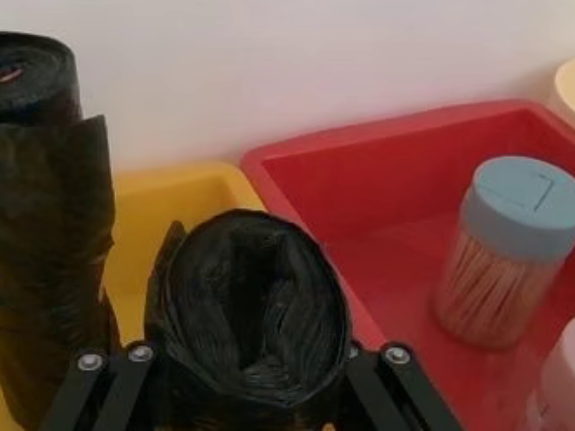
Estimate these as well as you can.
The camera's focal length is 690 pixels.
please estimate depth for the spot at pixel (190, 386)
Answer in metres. 0.138 m
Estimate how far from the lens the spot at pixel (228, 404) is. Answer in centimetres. 13.4 cm
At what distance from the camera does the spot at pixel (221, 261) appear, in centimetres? 15.4 cm
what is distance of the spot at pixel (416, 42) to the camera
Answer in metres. 0.362 m
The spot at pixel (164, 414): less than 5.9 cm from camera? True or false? false
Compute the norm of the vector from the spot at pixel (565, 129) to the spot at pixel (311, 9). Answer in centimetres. 16.4 cm
